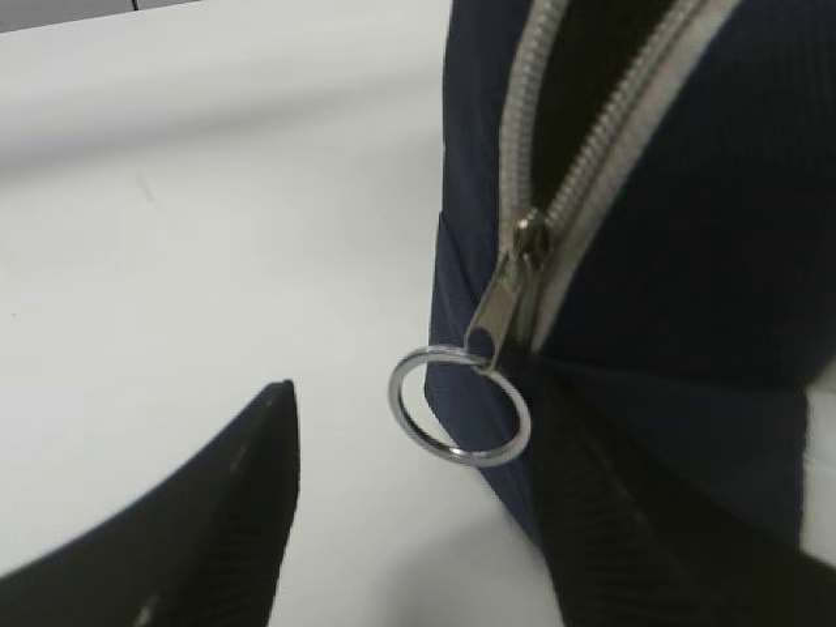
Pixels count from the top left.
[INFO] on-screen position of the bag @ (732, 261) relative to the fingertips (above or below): above
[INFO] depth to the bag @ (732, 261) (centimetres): 10.2
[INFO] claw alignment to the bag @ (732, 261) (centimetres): right: 5.0; up: 3.5
